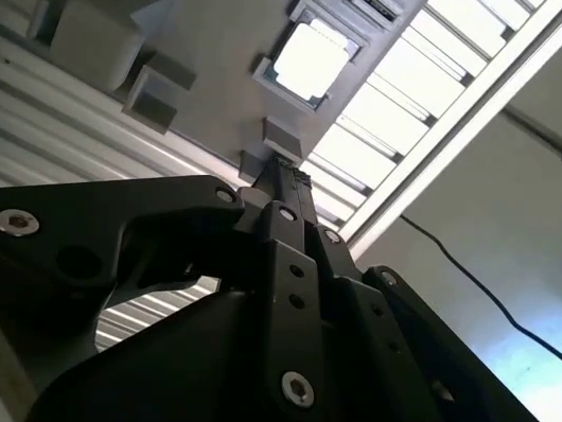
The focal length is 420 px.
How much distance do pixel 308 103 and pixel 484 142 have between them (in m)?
1.120

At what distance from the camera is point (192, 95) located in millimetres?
313

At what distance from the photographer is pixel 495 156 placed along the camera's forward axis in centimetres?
128.2

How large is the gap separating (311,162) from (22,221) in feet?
0.977

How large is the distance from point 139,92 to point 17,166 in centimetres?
15.5

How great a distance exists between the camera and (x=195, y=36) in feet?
0.949

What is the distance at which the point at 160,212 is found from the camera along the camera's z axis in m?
0.090

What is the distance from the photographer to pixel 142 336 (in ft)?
0.223

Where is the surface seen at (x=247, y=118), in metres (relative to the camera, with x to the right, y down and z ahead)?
(-0.026, -0.072, 0.324)

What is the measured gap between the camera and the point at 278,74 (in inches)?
11.60

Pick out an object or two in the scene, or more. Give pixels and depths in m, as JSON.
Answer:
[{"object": "cpu", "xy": [306, 60], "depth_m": 0.287}]

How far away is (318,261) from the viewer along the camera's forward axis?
115 millimetres

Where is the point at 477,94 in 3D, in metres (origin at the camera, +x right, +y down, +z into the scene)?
(0.154, -0.091, 0.328)

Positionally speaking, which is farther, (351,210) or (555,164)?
(555,164)

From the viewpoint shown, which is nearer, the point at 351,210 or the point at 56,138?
the point at 56,138

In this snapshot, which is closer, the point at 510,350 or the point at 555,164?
the point at 555,164

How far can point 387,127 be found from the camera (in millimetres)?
341

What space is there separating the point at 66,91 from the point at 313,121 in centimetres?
19.2
